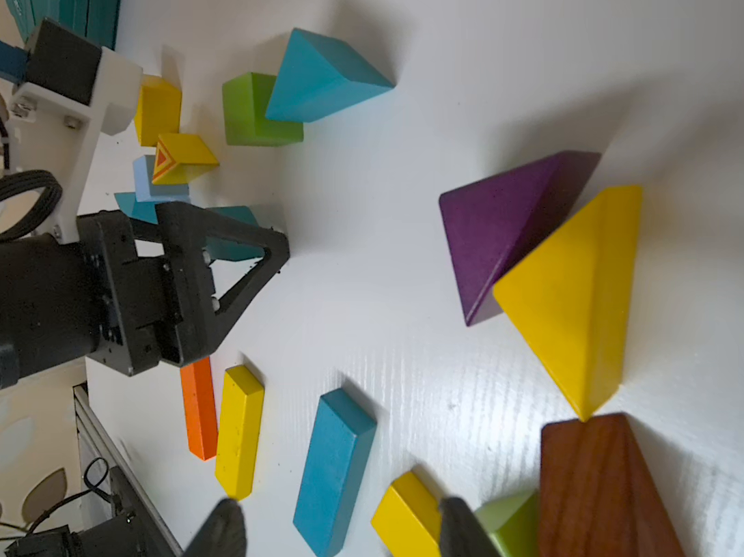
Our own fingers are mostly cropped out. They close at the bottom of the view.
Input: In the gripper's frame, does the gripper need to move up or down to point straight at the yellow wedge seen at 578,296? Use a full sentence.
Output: In the gripper's frame, the vertical direction toward the yellow wedge seen at 578,296 is up.
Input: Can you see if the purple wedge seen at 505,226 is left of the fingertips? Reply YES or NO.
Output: NO.
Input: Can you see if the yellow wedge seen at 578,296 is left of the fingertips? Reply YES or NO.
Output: NO.
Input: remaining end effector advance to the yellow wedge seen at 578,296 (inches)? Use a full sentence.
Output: Counting only the direction the gripper points, the yellow wedge seen at 578,296 is ahead of the jaw tips by 1.6 in.
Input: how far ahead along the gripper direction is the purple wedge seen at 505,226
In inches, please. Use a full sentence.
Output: Looking down the gripper's axis, the fingertips are behind the purple wedge seen at 505,226 by 2.3 in.
